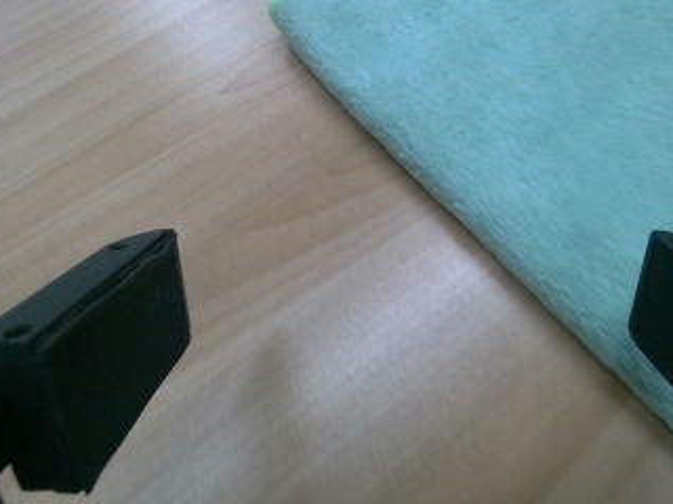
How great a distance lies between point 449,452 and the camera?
0.350 feet

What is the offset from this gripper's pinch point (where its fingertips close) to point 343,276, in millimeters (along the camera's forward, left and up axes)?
(20, 18, -5)

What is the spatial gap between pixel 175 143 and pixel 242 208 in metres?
0.04

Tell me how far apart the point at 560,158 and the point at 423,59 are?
0.06 metres

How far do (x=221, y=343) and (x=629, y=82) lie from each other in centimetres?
14.9

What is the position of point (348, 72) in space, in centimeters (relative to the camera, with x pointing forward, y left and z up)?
(15.4, -0.4, 6.0)

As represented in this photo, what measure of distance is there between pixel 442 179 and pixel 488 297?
0.04 meters

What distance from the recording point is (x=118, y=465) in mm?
118

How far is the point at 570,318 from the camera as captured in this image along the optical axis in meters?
0.11

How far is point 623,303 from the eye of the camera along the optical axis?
0.11 metres

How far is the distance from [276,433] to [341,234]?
5.7cm

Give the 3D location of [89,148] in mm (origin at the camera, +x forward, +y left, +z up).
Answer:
(164, 84, 36)

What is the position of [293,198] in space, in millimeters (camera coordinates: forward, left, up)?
(143, 13, 17)

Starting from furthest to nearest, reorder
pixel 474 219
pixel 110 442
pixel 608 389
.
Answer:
1. pixel 474 219
2. pixel 608 389
3. pixel 110 442

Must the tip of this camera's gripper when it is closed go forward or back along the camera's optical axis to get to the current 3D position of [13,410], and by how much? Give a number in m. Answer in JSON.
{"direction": "back", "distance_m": 0.051}

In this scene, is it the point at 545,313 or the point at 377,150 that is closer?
the point at 545,313

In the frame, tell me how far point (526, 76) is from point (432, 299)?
3.26 inches

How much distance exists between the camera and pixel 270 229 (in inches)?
5.51

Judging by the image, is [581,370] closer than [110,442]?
No

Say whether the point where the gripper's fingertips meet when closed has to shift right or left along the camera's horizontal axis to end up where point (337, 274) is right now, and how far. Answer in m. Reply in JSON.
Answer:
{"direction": "left", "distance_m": 0.020}

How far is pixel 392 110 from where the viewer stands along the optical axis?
5.74 inches

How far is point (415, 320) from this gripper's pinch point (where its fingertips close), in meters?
0.02

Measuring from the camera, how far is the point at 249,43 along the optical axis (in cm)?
17.6

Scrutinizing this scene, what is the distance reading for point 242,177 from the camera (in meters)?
0.15

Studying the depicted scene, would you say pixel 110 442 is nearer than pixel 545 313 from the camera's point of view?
Yes

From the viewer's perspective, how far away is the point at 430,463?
0.11 meters

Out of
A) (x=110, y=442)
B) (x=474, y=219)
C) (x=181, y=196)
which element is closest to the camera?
(x=110, y=442)
